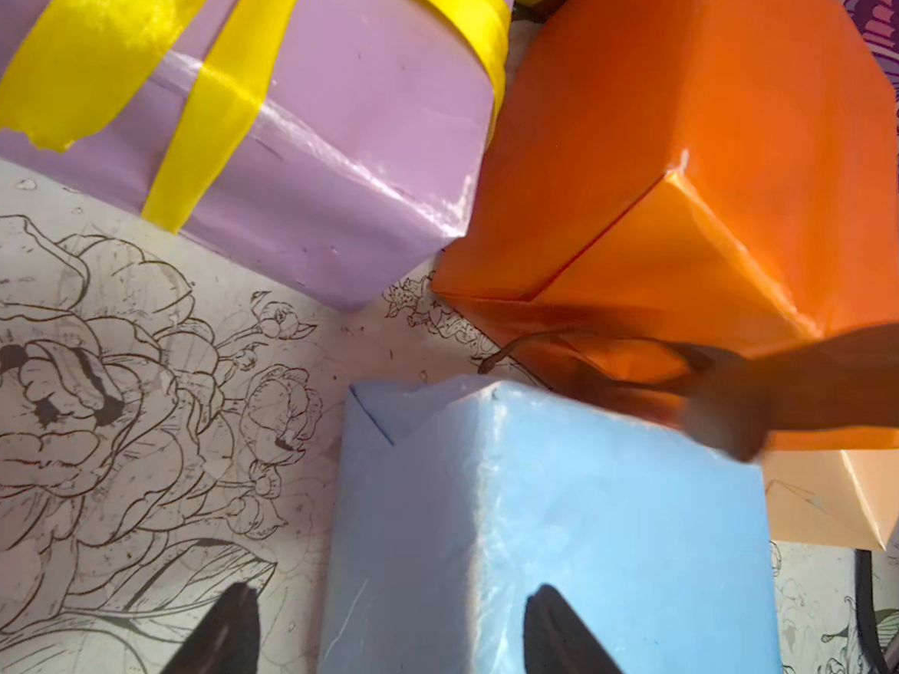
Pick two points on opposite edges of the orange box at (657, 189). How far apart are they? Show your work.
True size ≈ 21.0 cm
Edges: (464, 315), (869, 53)
Size in the image = √((869 - 464)² + (315 - 53)²) = 482 px
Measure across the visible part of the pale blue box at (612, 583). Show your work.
True size ≈ 13.4 cm
Edges: (327, 583), (772, 583)
Size in the image = 772 - 327 = 445 px
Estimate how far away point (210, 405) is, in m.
0.168
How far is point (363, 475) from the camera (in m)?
0.163
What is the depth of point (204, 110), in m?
0.114
